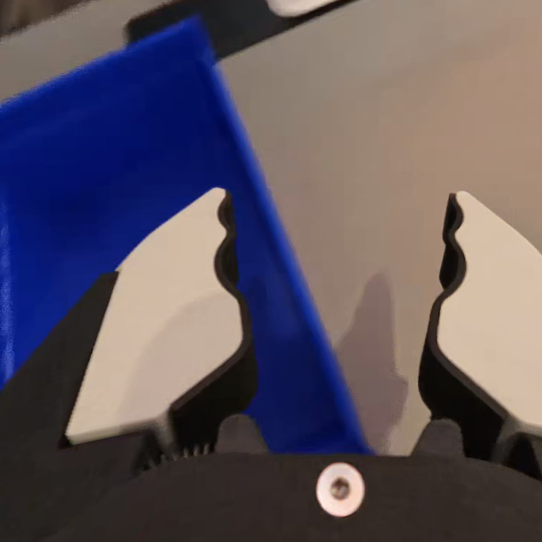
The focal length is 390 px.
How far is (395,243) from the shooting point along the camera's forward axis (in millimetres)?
278

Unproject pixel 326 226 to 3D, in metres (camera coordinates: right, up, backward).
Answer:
(0.047, 0.036, -0.301)

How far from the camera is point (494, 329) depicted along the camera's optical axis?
2.84 inches

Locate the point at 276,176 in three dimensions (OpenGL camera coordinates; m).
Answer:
(0.008, 0.082, -0.328)

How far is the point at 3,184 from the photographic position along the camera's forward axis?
35.2 cm

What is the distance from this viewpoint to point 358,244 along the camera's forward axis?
11.33 inches

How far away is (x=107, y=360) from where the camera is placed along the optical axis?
79 mm

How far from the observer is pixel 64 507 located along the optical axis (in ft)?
0.202

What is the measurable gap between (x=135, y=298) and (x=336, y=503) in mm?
56

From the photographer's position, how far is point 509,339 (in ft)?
0.228

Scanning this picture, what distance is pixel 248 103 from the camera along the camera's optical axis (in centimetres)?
35.8

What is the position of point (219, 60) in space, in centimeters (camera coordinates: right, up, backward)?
(-4.8, 21.5, -38.5)

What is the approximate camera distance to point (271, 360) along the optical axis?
0.290m

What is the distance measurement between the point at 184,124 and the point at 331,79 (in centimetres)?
13.6
